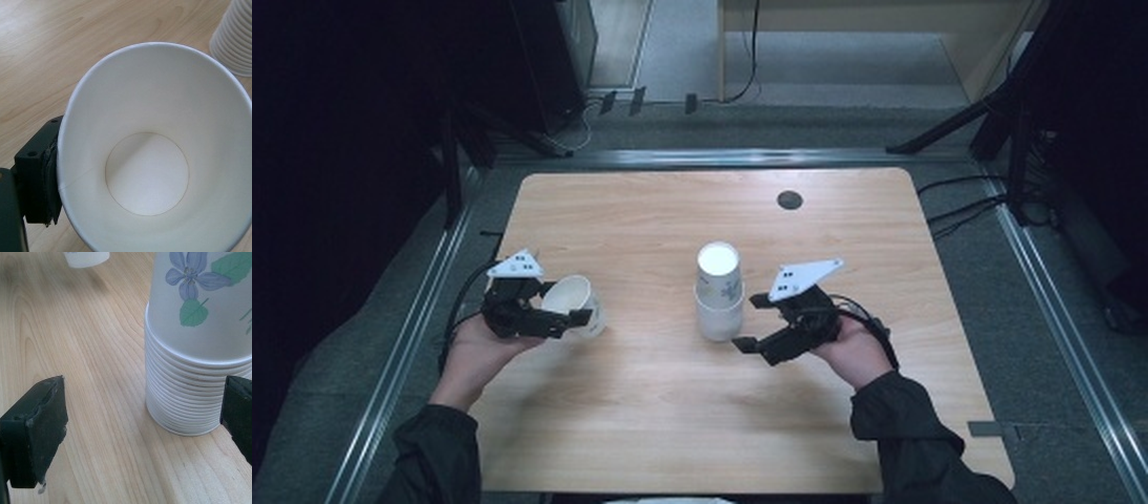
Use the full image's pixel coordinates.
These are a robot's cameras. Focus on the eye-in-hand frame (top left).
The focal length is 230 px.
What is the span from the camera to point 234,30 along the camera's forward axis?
22.2 cm

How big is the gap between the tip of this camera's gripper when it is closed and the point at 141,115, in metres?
0.014

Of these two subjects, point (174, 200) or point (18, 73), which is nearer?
point (174, 200)

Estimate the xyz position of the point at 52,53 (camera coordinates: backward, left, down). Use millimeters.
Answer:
(-235, 75, -74)

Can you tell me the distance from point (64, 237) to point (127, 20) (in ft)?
0.781

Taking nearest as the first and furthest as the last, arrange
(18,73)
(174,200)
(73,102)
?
1. (73,102)
2. (174,200)
3. (18,73)

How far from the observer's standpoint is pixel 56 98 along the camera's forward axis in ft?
0.695

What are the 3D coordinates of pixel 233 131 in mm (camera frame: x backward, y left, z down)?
(-87, -41, 2)

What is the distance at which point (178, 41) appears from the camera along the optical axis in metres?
0.266

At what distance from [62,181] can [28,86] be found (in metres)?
0.167

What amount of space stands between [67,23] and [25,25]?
0.045 meters

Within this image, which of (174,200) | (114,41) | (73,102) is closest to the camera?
(73,102)

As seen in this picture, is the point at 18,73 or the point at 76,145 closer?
the point at 76,145

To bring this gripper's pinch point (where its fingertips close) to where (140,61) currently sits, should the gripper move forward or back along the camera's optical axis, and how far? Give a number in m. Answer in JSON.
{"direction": "back", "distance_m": 0.024}

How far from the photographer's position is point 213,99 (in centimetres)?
9.0

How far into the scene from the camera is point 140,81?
0.312 ft

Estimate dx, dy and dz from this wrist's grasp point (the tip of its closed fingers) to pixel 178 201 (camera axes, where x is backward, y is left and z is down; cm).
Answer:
(-1.4, -1.7, 4.0)

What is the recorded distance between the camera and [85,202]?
0.082 meters

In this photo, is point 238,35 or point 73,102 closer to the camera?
point 73,102

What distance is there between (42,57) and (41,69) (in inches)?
0.65

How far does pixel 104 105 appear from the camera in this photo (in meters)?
0.095

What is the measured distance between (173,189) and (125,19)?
0.220 meters

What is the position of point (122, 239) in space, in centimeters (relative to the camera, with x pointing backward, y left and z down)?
(-7.8, 0.1, 3.9)

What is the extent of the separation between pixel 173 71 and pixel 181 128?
0.040 m

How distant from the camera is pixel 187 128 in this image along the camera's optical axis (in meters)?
0.117

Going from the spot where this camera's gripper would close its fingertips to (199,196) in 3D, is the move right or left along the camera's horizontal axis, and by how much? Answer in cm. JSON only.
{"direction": "right", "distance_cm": 2.2}

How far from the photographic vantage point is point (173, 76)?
0.093m
